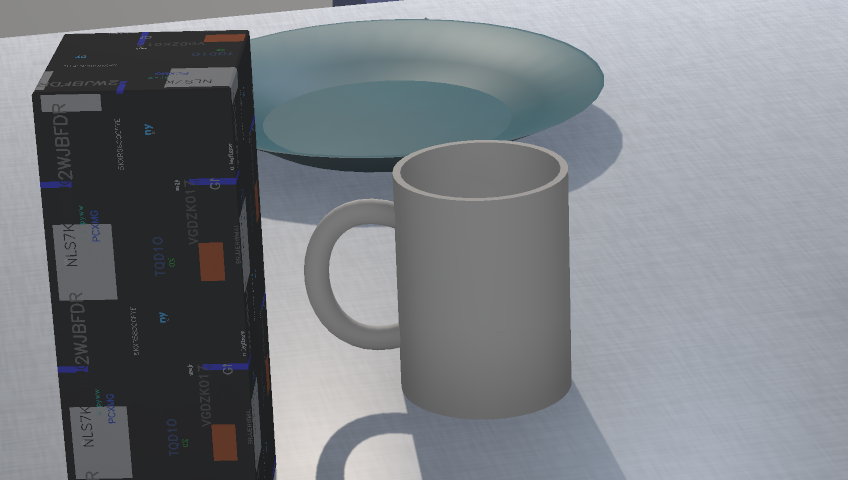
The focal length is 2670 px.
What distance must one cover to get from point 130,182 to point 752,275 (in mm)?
366

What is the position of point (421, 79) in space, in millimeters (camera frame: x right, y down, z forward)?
(-1, -86, 1429)

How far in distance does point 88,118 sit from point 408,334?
20.6cm

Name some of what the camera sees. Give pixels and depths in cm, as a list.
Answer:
- plate (409, 89): 141.5 cm
- box (156, 256): 91.1 cm

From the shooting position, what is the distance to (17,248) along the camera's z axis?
48.53 inches

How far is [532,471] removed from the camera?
3.289 ft

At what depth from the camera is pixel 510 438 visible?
1029mm

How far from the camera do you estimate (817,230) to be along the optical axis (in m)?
1.22

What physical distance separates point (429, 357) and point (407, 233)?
0.05 metres

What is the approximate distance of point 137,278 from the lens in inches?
35.99

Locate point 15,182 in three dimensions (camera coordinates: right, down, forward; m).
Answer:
(-0.201, -0.028, 1.315)

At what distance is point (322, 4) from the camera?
4.23 m

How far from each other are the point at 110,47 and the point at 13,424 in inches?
7.62

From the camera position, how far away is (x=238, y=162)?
908 mm

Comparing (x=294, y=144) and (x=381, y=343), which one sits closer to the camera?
(x=381, y=343)

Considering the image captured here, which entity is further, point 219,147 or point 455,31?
point 455,31

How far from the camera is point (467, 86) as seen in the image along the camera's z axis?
1.42 metres

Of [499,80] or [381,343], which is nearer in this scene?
[381,343]
